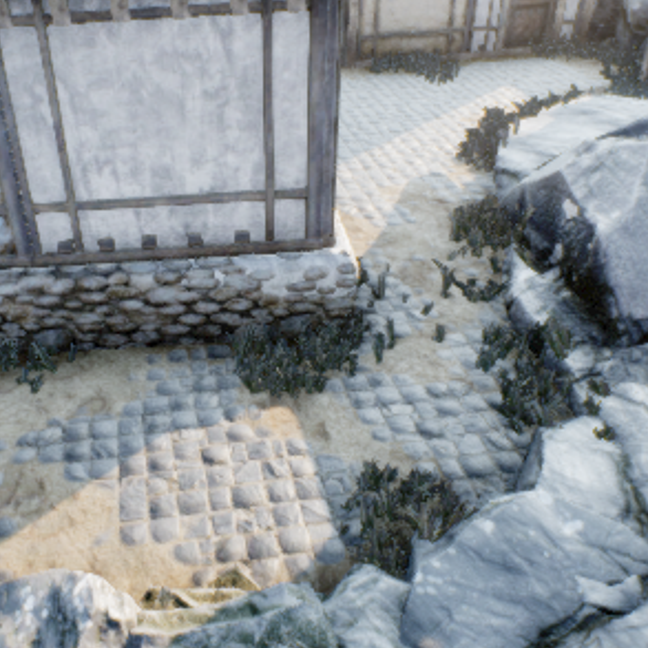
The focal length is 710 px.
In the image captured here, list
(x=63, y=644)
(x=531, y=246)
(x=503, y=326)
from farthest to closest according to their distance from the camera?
(x=531, y=246) → (x=503, y=326) → (x=63, y=644)

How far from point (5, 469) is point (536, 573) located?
4354 mm

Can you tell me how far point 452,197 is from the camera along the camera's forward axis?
10.8 meters

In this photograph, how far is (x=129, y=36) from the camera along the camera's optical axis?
590 centimetres

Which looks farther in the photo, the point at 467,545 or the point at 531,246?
the point at 531,246

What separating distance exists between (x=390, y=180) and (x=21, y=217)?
20.7 ft

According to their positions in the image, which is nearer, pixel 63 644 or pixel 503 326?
pixel 63 644

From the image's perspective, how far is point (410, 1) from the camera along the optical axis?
1599 cm

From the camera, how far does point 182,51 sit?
239 inches

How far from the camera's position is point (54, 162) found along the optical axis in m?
6.43

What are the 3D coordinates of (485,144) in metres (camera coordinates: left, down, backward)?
(-2.53, -2.96, -11.84)

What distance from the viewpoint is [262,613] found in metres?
4.59

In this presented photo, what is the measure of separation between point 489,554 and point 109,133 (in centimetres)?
475

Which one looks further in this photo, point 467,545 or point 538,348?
point 538,348

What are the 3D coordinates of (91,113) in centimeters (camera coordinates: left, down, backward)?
(218, -197, -623)

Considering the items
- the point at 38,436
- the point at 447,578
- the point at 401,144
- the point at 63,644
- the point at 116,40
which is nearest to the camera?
the point at 63,644

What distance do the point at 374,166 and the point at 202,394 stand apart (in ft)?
20.1

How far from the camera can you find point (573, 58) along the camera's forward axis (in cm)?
1705

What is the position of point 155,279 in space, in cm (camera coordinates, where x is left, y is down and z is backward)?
(177, -48, -714)

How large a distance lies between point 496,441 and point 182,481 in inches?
111

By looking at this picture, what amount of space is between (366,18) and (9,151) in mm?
11712

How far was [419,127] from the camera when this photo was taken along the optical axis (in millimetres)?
13307

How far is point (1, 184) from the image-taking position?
647 centimetres
